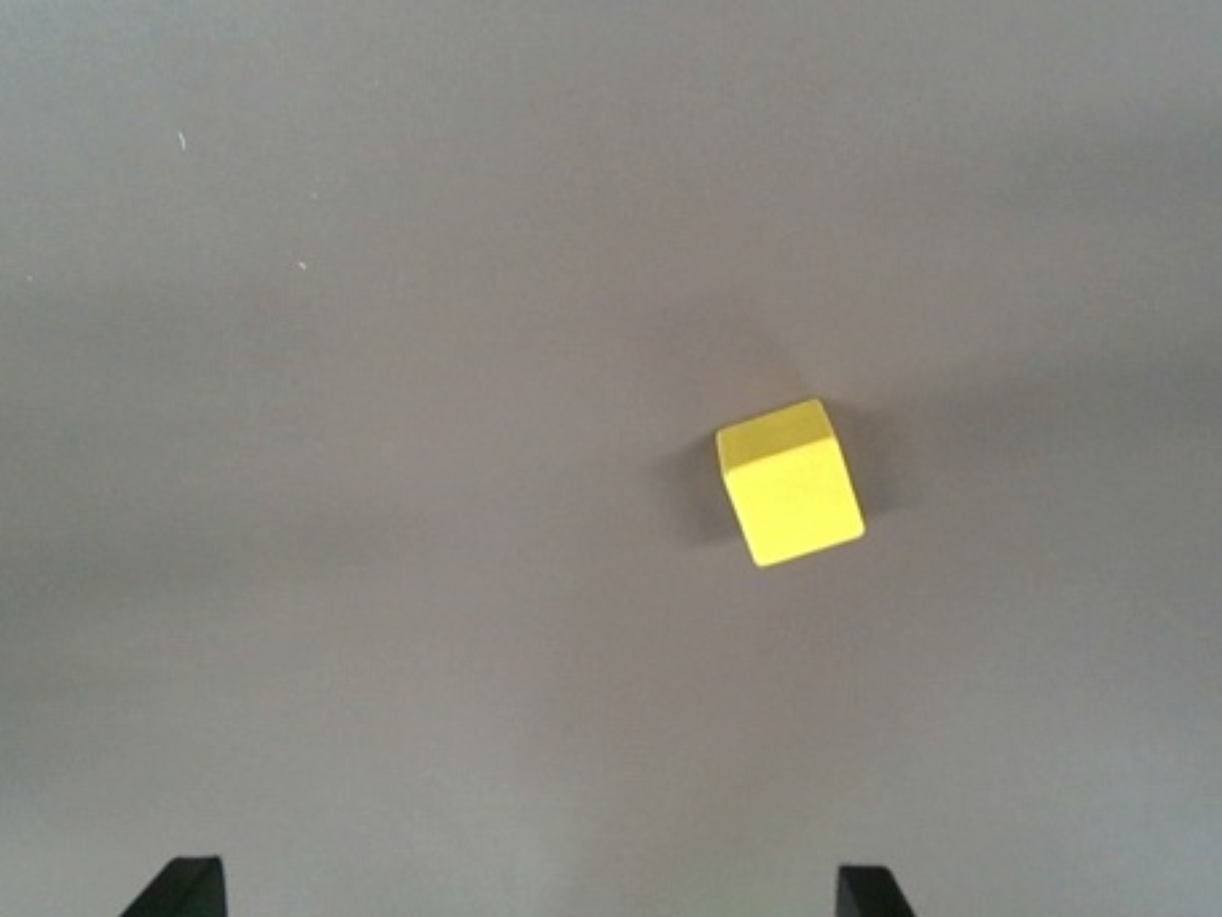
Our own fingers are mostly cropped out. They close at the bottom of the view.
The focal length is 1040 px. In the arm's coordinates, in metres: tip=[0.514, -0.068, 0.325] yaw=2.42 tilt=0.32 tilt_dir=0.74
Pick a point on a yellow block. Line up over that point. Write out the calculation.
Yellow block: pixel (783, 470)
Spot straight below the gripper: (602, 336)
Offset right in the image ~ 0.076 m
Offset up in the image ~ -0.046 m
Image right, in the arm's axes = (cos(yaw), sin(yaw)) = (cos(2.42), sin(2.42)) = (-0.751, 0.661)
Image up, in the arm's axes = (-sin(yaw), cos(yaw)) = (-0.661, -0.751)
Move = offset right * image right + offset up * image up = 0.076 * (-0.751, 0.661) + (-0.046) * (-0.661, -0.751) = (-0.027, 0.085) m
Target = tip + move = (0.514, -0.068) + (-0.027, 0.085) = (0.487, 0.017) m
Distance to move = sqrt((-0.027)**2 + 0.085**2) = 0.089 m
Lined up already (within 0.02 m)? 0.089 >= 0.02, so no
